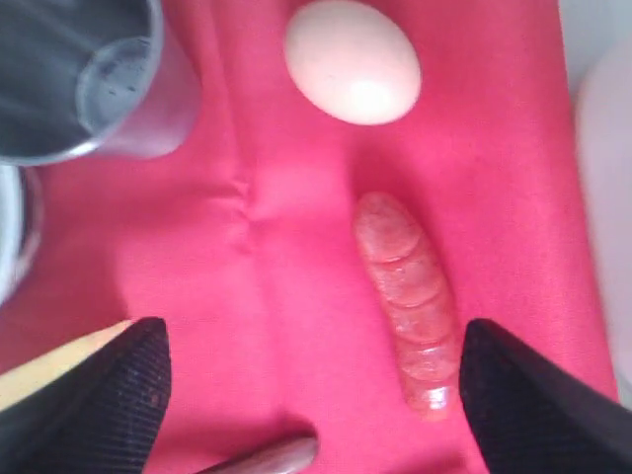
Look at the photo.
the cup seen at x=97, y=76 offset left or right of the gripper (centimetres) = left 9.8
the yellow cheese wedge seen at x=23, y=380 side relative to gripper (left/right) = left
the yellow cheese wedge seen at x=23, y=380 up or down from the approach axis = down
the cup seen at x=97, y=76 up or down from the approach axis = up
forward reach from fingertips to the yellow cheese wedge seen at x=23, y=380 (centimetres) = 5.3
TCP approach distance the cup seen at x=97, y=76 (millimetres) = 130
